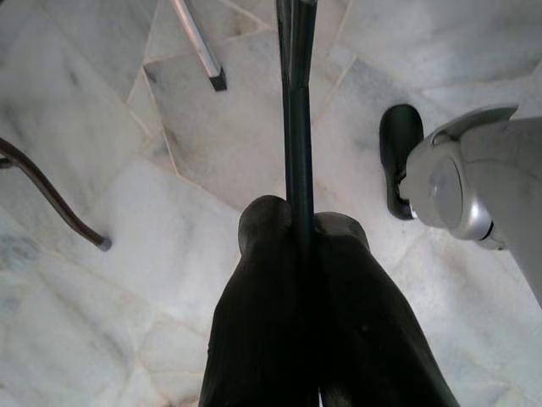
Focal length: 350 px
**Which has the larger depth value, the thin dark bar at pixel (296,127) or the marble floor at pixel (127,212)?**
marble floor

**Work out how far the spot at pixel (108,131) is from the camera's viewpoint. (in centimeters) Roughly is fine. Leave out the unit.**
67

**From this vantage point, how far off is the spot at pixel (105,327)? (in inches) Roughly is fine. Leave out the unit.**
30

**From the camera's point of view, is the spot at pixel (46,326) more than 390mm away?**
yes

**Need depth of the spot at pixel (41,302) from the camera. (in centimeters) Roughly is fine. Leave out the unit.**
78

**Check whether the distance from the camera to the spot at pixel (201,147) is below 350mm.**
no

